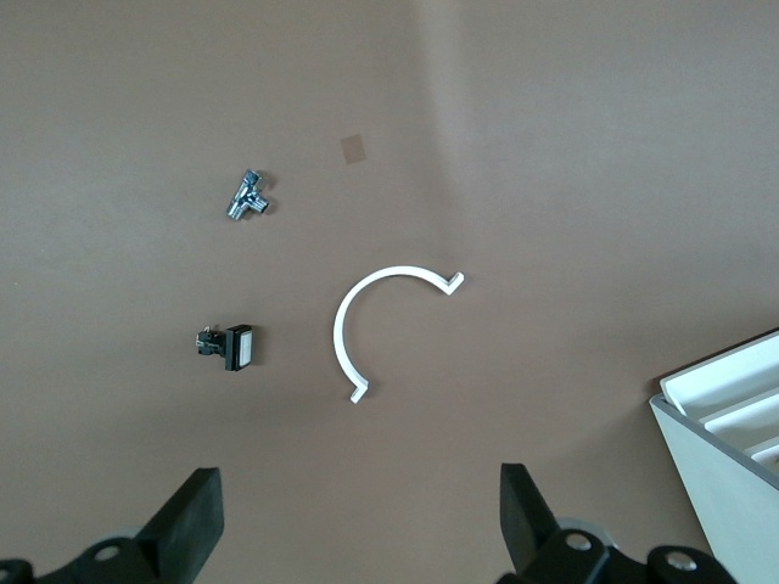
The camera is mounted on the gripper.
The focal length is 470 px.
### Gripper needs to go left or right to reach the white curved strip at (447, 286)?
Right

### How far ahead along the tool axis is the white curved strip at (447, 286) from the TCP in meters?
0.390 metres

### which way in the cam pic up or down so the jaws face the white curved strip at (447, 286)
Up

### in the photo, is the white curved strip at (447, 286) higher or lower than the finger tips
Higher

